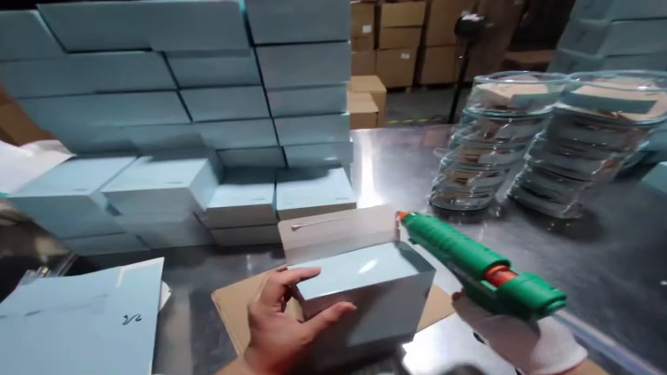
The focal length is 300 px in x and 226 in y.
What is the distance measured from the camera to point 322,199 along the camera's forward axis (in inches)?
20.37

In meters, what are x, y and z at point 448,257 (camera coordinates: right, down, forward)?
(0.099, 0.079, 0.244)

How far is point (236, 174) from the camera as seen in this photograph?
2.095 ft

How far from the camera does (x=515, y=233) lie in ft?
2.010

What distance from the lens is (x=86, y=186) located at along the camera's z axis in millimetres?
490

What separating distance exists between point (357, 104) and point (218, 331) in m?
1.865

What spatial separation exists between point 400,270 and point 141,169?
0.508 meters

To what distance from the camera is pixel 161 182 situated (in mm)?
485

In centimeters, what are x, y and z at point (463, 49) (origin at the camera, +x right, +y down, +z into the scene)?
(83.3, -114.6, 220.5)

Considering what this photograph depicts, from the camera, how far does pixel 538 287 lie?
0.183 meters

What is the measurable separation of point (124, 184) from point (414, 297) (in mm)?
492

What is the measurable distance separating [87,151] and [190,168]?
0.287 m

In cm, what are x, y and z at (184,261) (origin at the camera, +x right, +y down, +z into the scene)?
(-30.6, 19.7, 58.0)

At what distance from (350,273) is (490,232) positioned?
0.483m

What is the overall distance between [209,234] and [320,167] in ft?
0.944

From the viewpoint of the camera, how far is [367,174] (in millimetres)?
4189

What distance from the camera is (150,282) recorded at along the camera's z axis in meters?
0.447

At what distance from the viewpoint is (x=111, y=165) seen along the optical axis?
575mm

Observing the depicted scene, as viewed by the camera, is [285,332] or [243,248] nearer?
[285,332]
